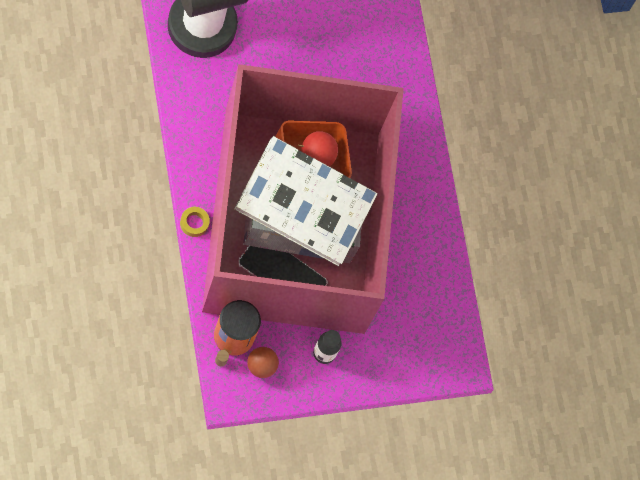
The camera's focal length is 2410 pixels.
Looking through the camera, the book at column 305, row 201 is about 4.27 m away.
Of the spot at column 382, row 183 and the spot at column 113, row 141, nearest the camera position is the spot at column 382, row 183.
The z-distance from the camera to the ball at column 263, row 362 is 4.30 m.
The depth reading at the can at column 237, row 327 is 4.26 m.
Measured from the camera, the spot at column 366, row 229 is 4.46 m away.
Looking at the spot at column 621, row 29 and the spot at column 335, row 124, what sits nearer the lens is the spot at column 335, row 124.
